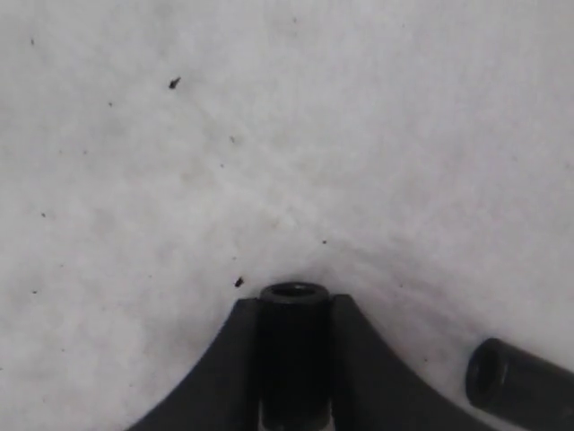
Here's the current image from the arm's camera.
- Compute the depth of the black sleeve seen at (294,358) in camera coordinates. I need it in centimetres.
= 10.0
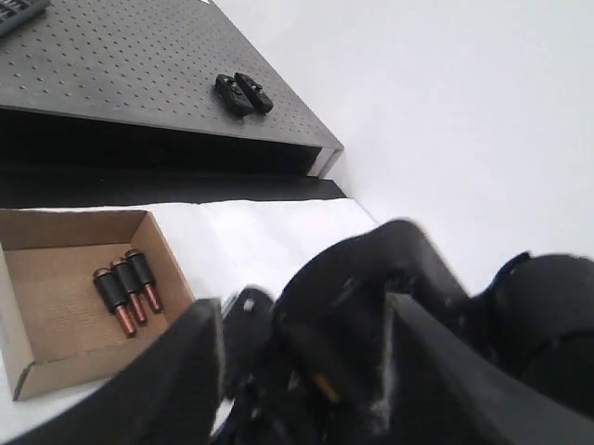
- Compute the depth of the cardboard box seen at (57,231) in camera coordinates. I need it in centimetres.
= 44.1
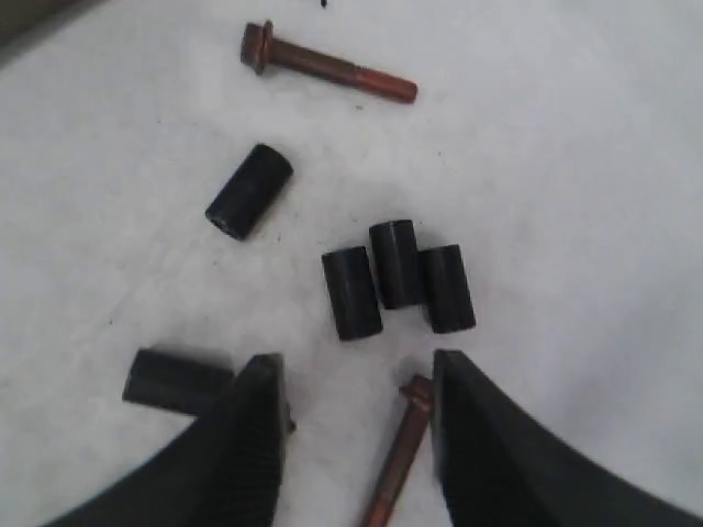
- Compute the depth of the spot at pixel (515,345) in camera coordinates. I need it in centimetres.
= 23.8
